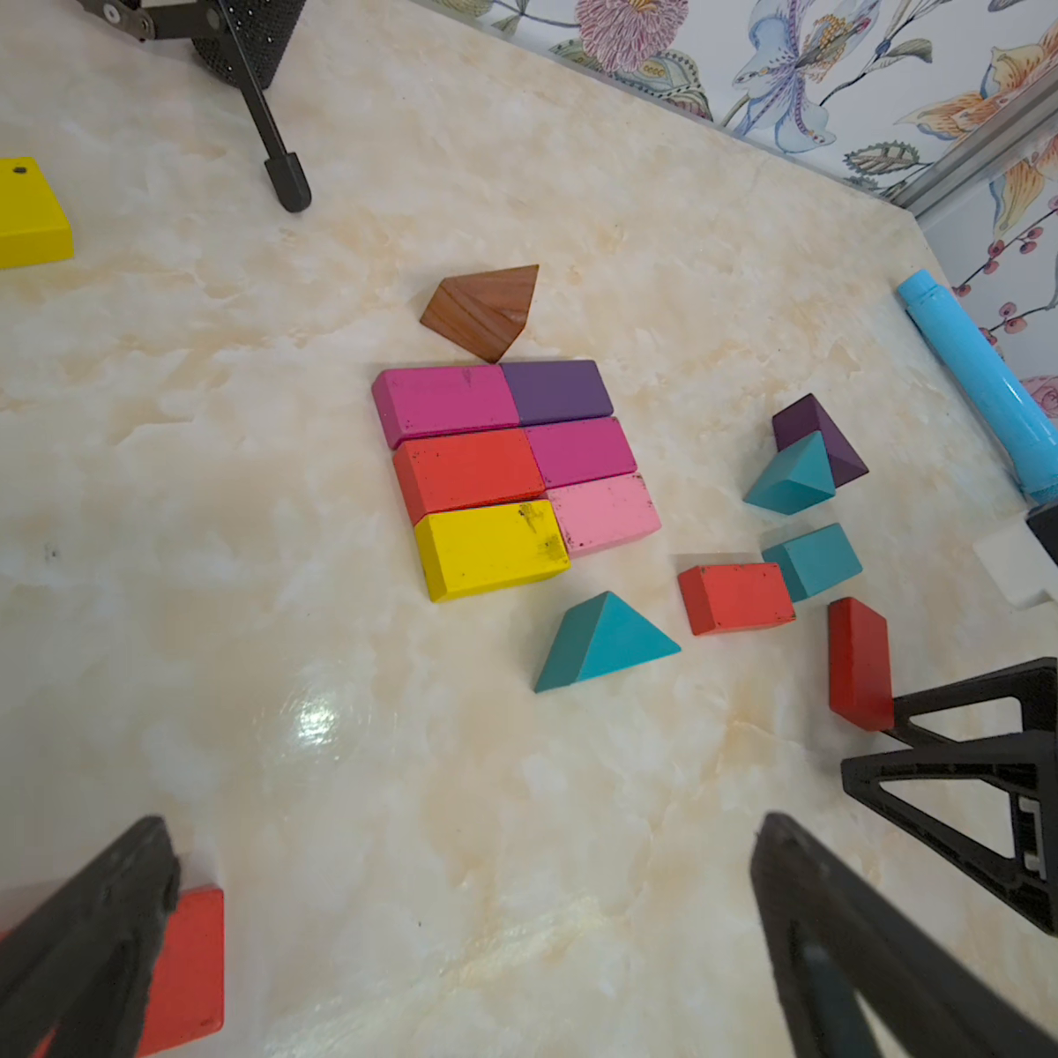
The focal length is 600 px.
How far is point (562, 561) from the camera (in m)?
0.248
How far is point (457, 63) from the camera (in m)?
0.371
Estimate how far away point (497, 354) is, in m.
0.283
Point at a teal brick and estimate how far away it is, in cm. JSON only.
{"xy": [796, 482], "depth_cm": 32.3}
